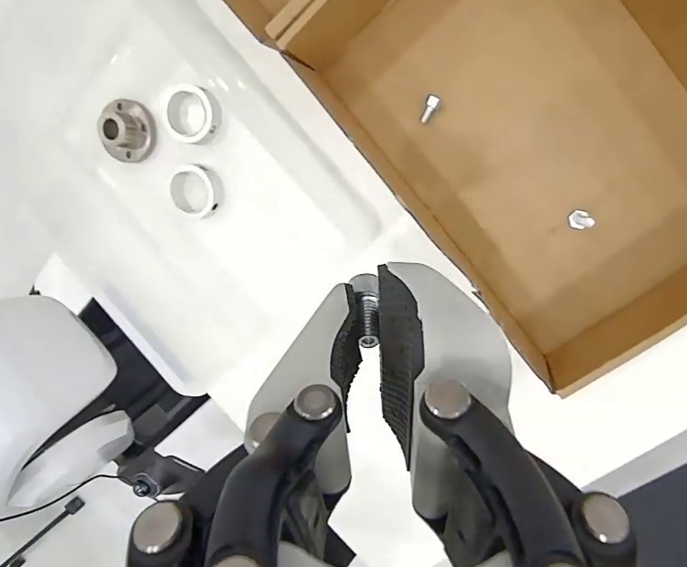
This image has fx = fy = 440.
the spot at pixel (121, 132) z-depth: 0.413 meters
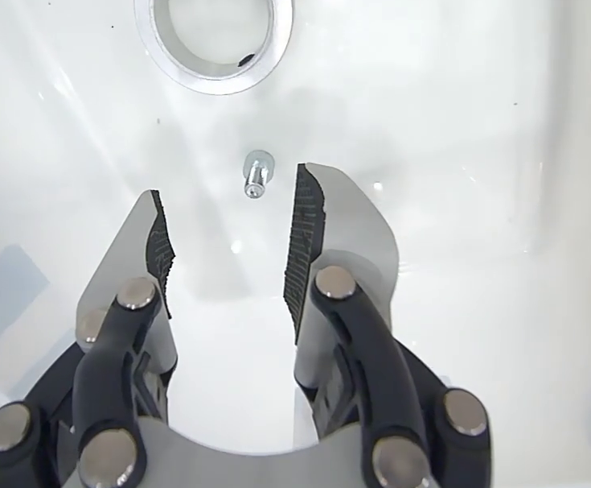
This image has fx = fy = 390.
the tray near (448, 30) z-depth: 0.122 meters
